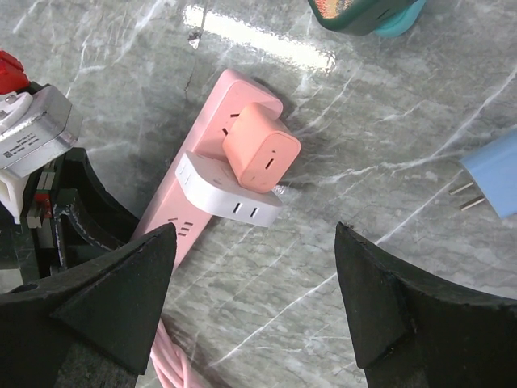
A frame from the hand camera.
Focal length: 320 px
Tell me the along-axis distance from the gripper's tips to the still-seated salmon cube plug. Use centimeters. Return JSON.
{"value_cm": 5.8}
